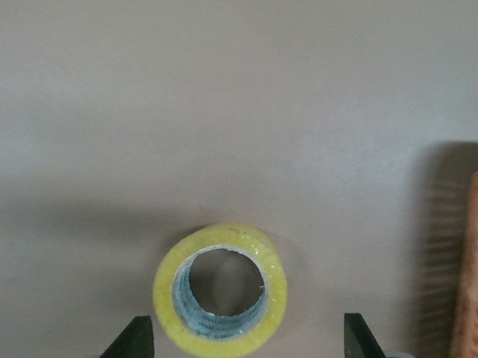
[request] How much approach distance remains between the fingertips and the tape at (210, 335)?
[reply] 93 mm
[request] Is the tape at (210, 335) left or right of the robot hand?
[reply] left
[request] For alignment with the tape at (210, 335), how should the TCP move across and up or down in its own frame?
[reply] 37 mm to the left and 60 mm down
